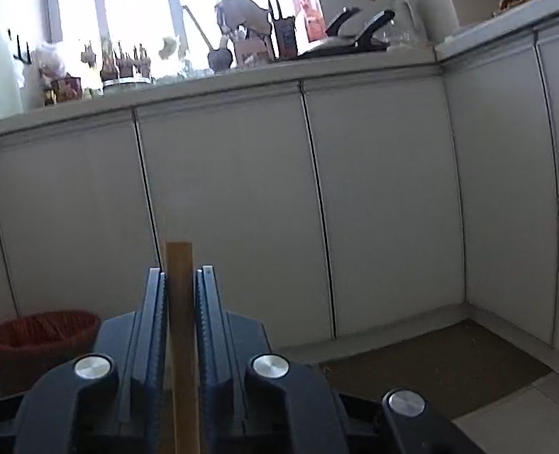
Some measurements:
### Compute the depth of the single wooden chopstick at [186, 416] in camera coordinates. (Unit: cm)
I'd estimate 12.6 centimeters.

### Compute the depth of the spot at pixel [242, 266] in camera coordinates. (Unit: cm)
I'd estimate 106.0 centimeters.

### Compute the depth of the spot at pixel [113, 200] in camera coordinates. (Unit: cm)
I'd estimate 97.9 centimeters.

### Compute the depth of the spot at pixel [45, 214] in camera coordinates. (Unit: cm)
I'd estimate 95.5 centimeters.

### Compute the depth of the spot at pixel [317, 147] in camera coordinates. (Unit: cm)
I'd estimate 104.6 centimeters.

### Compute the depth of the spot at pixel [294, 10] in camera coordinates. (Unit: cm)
I'd estimate 160.2 centimeters.

